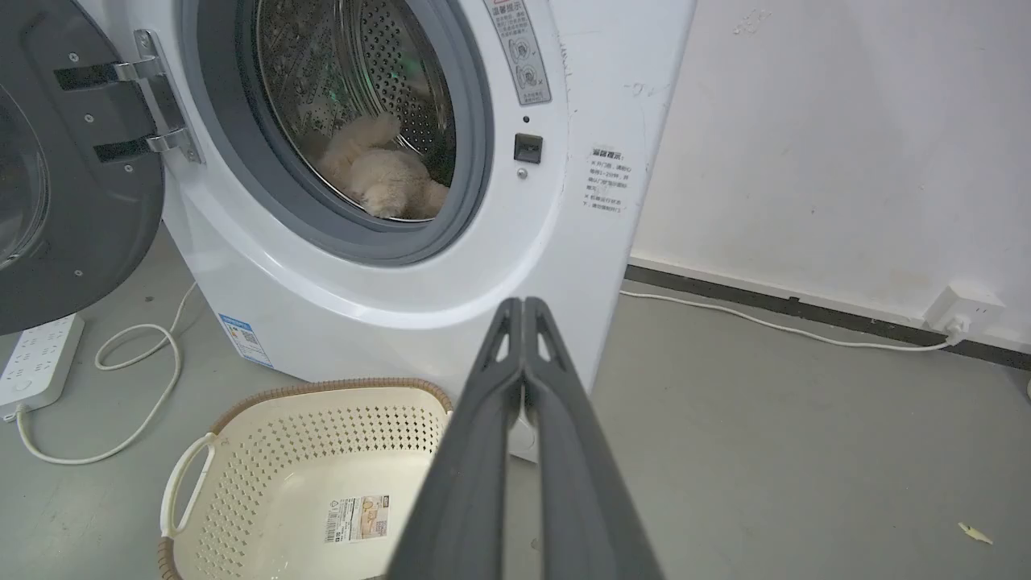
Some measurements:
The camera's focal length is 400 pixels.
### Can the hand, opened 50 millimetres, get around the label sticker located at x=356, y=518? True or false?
false

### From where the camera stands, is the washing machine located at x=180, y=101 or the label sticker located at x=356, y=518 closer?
the washing machine

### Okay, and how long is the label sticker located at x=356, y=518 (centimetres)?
~8.9 centimetres

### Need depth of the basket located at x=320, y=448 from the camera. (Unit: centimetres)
~61.6 centimetres

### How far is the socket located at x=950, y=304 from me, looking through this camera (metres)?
~0.735 metres

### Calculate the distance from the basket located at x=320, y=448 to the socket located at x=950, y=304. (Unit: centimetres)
~119.9 centimetres

